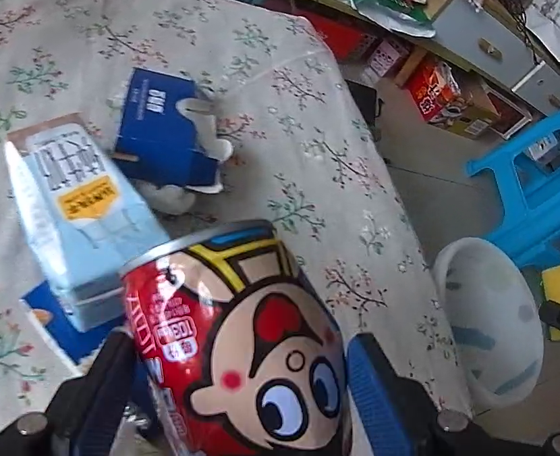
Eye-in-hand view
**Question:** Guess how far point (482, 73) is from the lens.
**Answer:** 44.5 inches

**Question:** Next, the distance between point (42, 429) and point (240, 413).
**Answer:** 1.8 inches

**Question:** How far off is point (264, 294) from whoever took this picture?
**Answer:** 4.0 inches

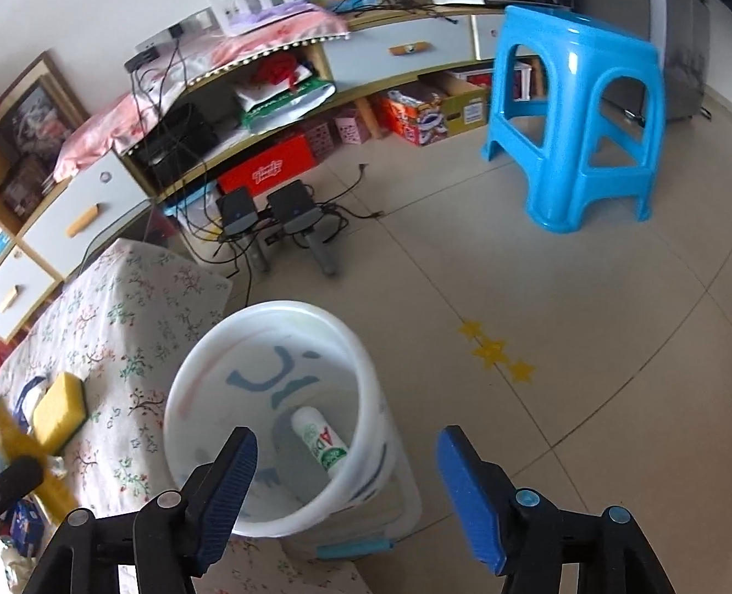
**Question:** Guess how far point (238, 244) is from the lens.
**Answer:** 31.7 inches

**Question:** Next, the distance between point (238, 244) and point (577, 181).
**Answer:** 31.2 inches

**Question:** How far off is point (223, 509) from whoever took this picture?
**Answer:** 2.7 inches

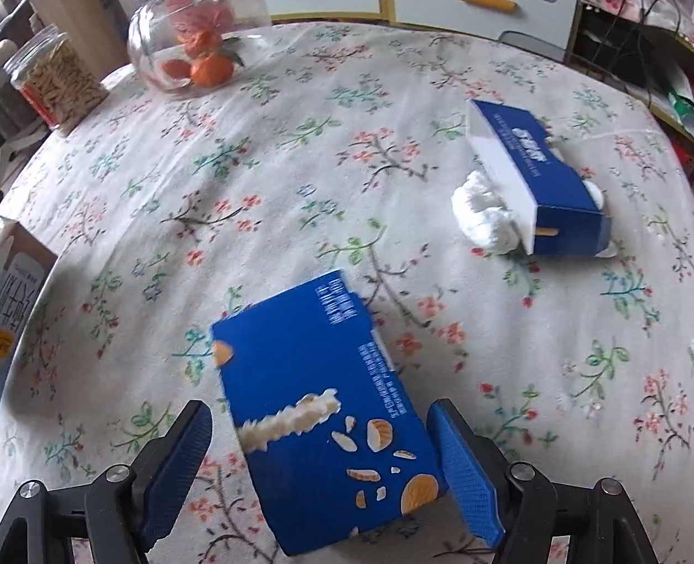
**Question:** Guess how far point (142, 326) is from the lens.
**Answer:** 5.9 inches

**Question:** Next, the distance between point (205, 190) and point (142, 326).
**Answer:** 3.5 inches

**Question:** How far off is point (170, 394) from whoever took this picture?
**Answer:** 5.3 inches

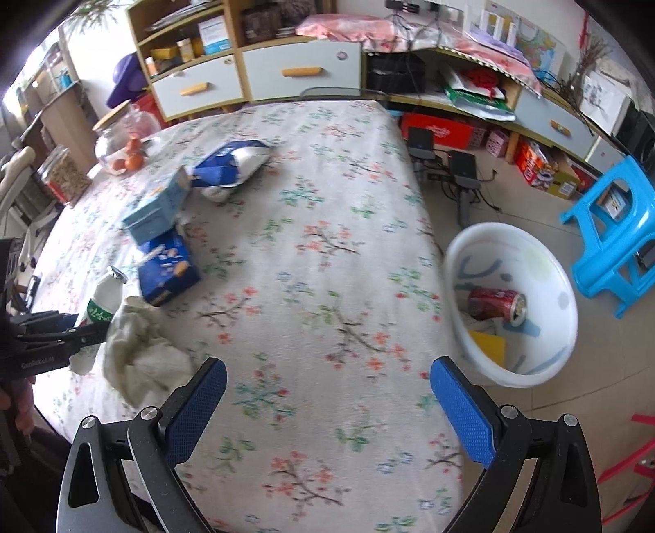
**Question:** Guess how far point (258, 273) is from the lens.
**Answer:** 8.5 inches

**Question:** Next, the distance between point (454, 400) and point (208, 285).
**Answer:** 8.3 inches

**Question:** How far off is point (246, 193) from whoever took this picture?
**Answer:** 10.4 inches

